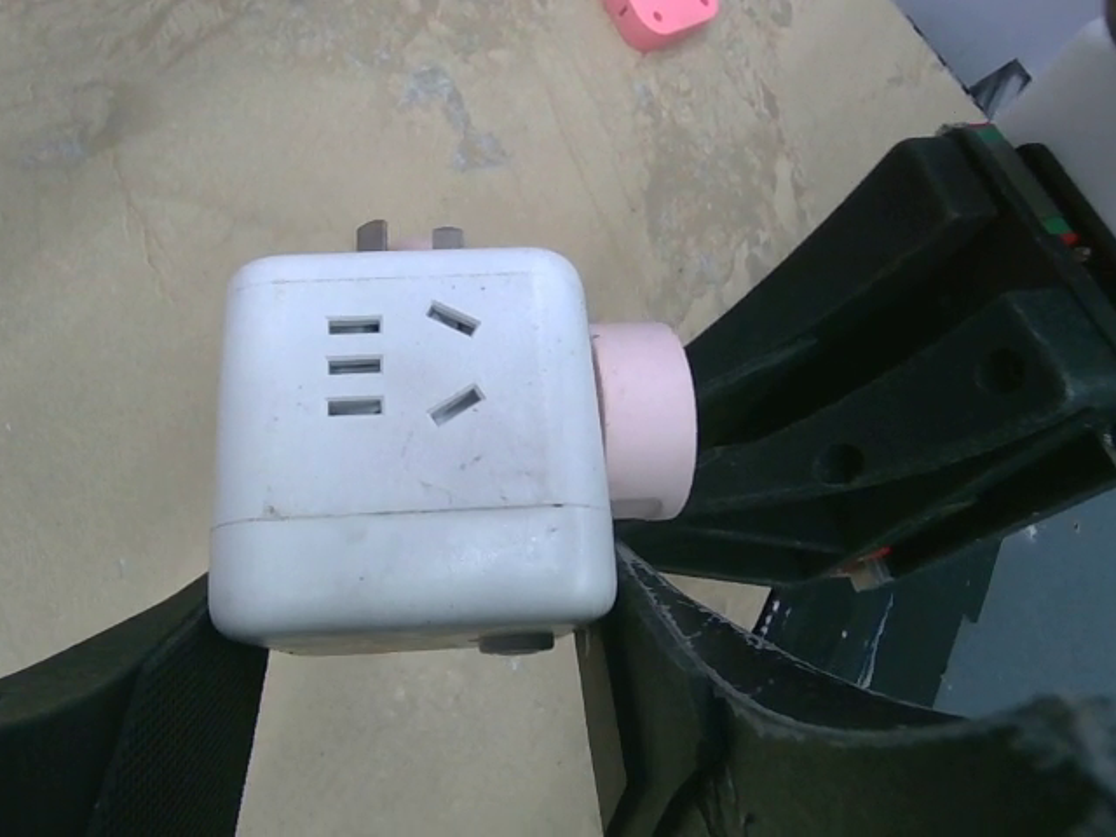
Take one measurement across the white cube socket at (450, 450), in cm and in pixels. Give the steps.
Physical span ≈ 5.3 cm
Edge pixels: (219, 453), (602, 449)
Span in the image = √((602 - 219)² + (453 - 449)²) = 383 px
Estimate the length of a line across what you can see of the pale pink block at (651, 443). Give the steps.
Physical span ≈ 3.3 cm
Edge pixels: (637, 323), (660, 519)
Span in the image = √((660 - 637)² + (519 - 323)²) = 197 px
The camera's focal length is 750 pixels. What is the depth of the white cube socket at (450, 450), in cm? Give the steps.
Depth = focal length · physical span / span in the image = 750 · 5.3 / 383 = 10.4 cm
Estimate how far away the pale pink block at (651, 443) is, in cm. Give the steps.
Depth = focal length · physical span / span in the image = 750 · 3.3 / 197 = 12.6 cm
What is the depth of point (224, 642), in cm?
10.8
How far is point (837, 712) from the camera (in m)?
0.071
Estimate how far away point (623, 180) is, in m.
0.381
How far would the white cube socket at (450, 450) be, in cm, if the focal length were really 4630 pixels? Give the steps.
Depth = focal length · physical span / span in the image = 4630 · 5.3 / 383 = 64.1 cm
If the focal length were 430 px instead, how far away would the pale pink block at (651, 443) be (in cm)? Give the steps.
Depth = focal length · physical span / span in the image = 430 · 3.3 / 197 = 7.2 cm
